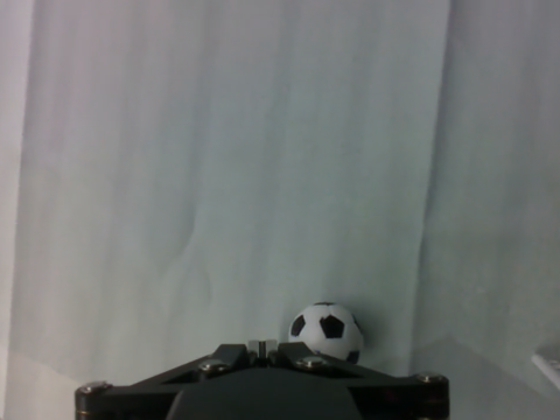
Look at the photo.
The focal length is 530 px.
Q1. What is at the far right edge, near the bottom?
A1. It's part of a white object with an angular edge, mostly cut off by the frame.

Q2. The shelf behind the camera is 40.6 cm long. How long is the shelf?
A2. The shelf is 40.6 cm long.

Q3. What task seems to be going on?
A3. The gripper seems to be about to pick up or move a small soccer ball.

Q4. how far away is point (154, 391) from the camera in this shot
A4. 112 mm

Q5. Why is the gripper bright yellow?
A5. The gripper isn't yellow; it's black.

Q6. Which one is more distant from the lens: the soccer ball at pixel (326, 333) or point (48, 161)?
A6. Point (48, 161)

